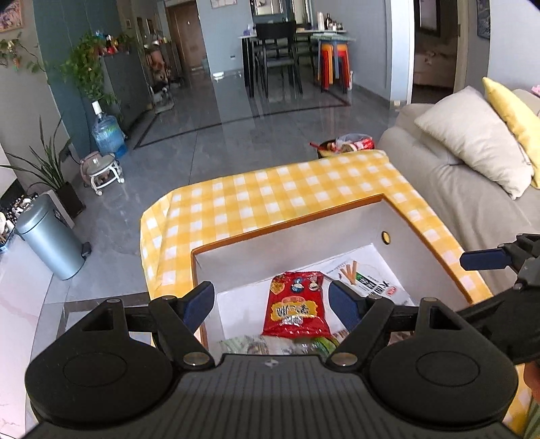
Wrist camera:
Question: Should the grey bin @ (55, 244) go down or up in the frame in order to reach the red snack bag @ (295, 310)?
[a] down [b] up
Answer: [a] down

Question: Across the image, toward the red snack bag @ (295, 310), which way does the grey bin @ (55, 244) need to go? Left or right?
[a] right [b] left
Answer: [a] right

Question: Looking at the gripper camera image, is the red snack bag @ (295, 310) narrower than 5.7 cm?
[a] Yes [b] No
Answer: [b] No

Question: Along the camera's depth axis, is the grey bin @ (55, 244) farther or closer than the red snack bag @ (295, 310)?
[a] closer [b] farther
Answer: [b] farther

